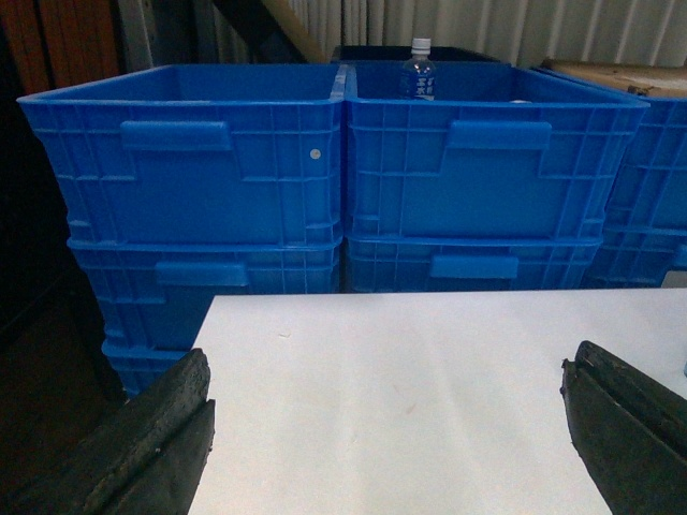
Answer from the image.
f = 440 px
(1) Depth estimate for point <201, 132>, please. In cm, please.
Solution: 40.9 centimeters
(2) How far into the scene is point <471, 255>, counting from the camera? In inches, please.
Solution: 20.5 inches
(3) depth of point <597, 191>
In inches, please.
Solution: 19.3 inches
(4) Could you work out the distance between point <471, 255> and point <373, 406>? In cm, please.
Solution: 23.8 centimeters
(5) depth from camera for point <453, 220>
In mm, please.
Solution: 504 millimeters
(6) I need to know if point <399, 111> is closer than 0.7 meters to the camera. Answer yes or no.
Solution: Yes
